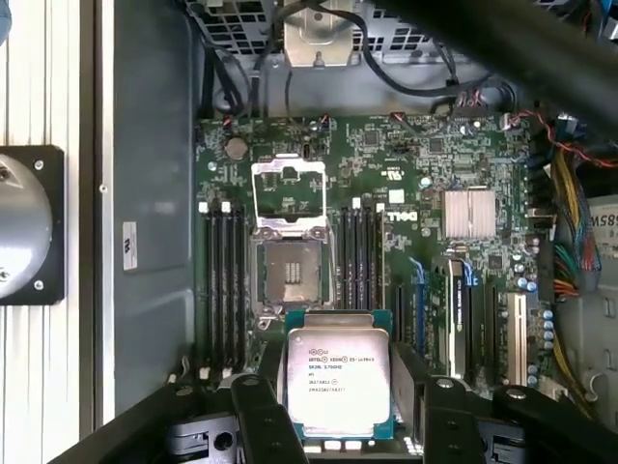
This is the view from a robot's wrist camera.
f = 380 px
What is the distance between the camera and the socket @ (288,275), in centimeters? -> It's about 34.5 centimeters away.
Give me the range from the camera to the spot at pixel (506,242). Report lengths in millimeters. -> 341 millimeters.
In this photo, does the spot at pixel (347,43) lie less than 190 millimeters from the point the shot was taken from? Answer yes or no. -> No.
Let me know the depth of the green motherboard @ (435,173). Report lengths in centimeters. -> I'd estimate 34.4 centimeters.
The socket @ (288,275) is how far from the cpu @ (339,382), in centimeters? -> I'd say 19.7 centimeters.
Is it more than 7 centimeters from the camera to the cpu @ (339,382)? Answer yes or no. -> Yes.
